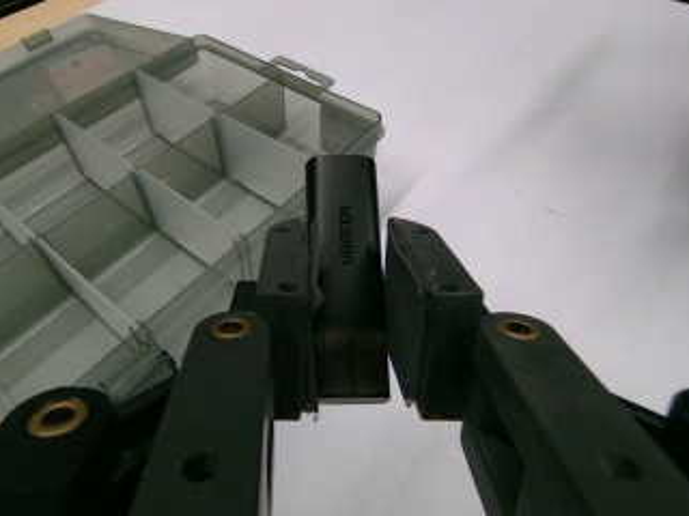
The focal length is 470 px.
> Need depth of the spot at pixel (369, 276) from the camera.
In camera coordinates, the spot at pixel (369, 276) has a depth of 3.9 in.
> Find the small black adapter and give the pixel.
(345, 248)
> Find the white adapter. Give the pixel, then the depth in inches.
This photo doesn't show any white adapter.
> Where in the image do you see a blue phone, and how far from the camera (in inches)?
No blue phone in view, so I can't say.
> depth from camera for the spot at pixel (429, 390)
The depth at the spot at pixel (429, 390) is 3.2 in.
